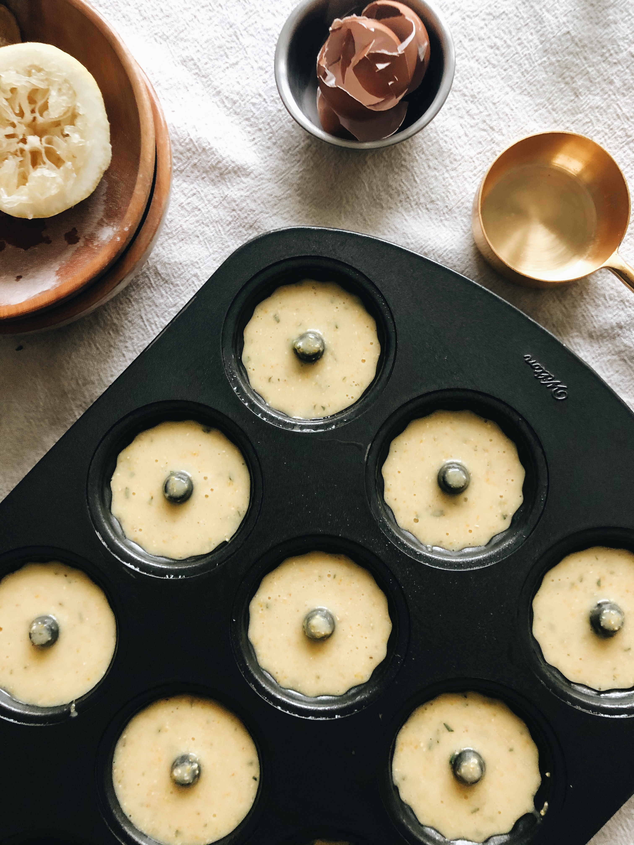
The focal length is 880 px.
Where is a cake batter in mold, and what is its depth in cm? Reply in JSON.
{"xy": [320, 624], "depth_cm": 31.7}
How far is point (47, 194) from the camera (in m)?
0.305
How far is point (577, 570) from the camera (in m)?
0.325
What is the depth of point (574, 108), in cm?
35.4
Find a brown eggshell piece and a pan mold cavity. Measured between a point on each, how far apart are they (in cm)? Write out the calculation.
Brown eggshell piece: at (362, 67), depth: about 30.5 cm
Pan mold cavity: at (462, 483), depth: about 31.8 cm
Gap across the image: about 15.0 cm
Depth gap = 31.8 - 30.5 = 1.3 cm
Total distance = sqrt(gap across the image^2 + depth gap^2) = sqrt(15.0^2 + 1.3^2) = 15.1 cm
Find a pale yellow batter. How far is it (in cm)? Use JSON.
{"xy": [438, 775], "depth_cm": 32.3}
